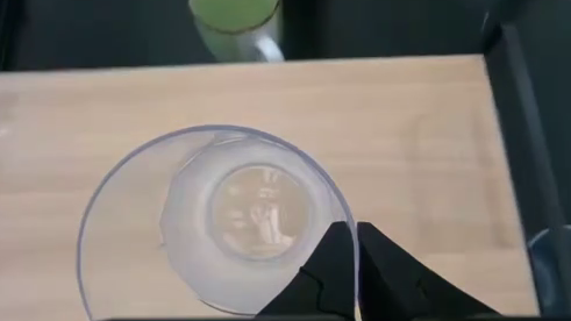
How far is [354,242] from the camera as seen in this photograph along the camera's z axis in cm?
8.9

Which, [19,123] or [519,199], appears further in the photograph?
[19,123]

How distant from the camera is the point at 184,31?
48.1cm

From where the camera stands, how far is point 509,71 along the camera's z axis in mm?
239

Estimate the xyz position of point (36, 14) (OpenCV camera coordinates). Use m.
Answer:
(-0.309, -0.181, 0.504)

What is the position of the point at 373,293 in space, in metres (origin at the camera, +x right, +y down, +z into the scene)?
(0.018, 0.028, 0.076)

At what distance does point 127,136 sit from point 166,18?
0.273 m

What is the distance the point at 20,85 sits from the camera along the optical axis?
0.292 m

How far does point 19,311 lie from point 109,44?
1.117 ft

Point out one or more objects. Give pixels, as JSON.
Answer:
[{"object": "small clear glass cup", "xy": [218, 226]}]

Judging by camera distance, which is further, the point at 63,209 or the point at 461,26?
the point at 461,26

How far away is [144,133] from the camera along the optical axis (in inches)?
10.72

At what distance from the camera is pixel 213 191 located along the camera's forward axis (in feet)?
0.575

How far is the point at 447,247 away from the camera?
0.230 meters

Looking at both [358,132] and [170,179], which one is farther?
[358,132]

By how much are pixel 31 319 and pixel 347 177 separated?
0.697 feet

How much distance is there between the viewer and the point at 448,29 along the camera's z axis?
18.09 inches

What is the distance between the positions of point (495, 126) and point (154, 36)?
0.403m
